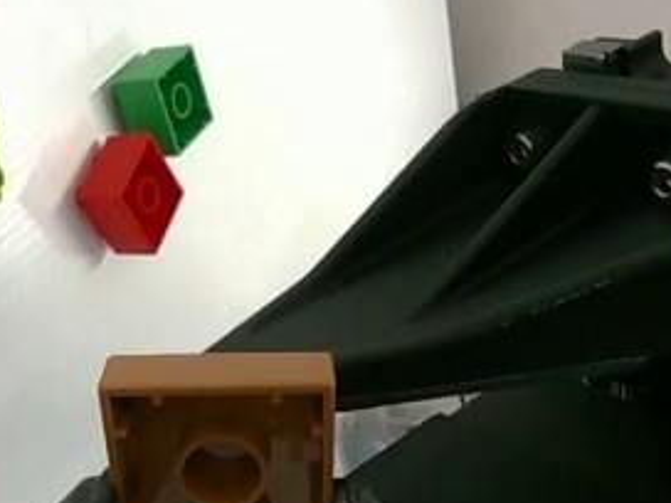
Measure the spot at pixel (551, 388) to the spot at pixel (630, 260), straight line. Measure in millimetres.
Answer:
64 mm
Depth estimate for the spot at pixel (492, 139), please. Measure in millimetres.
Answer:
179 mm
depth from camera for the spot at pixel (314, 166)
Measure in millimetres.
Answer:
544 mm
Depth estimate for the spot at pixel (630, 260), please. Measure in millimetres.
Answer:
133 mm
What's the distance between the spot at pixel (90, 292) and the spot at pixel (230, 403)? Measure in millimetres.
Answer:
240 mm
